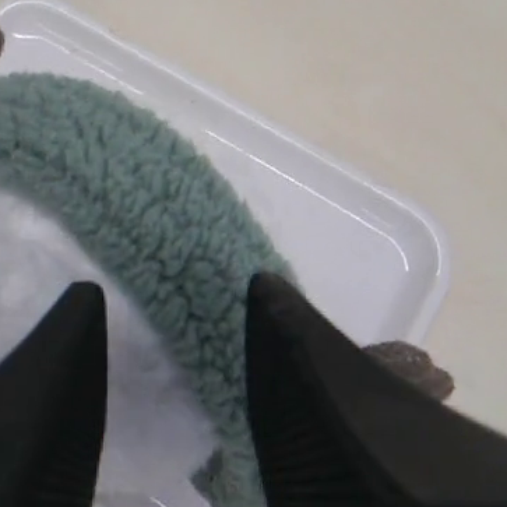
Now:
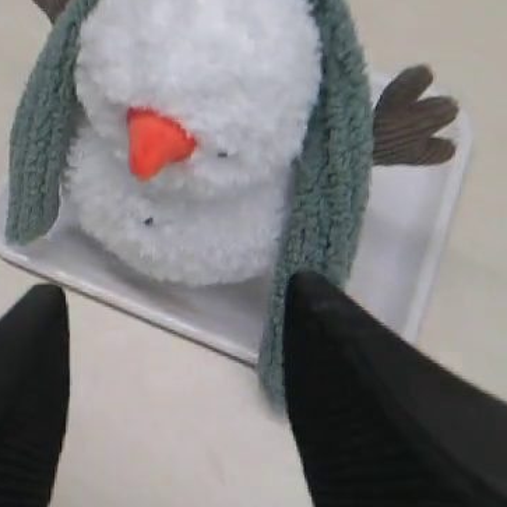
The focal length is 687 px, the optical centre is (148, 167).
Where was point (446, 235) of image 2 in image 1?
hidden
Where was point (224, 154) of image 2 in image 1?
hidden
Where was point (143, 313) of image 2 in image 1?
out of view
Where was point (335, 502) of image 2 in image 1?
on the gripper
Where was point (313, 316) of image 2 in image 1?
on the gripper
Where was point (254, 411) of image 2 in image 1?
out of view
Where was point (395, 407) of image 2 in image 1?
on the gripper
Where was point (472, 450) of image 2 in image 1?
on the gripper
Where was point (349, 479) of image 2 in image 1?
on the gripper
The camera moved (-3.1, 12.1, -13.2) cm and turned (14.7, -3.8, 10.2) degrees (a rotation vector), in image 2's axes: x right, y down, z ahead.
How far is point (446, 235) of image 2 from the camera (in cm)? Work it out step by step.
In image 1: hidden, so can't triangulate
Depth by eye ~ 40.6 cm
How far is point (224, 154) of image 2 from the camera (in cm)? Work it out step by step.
In image 1: hidden, so can't triangulate
Depth by eye ~ 28.0 cm
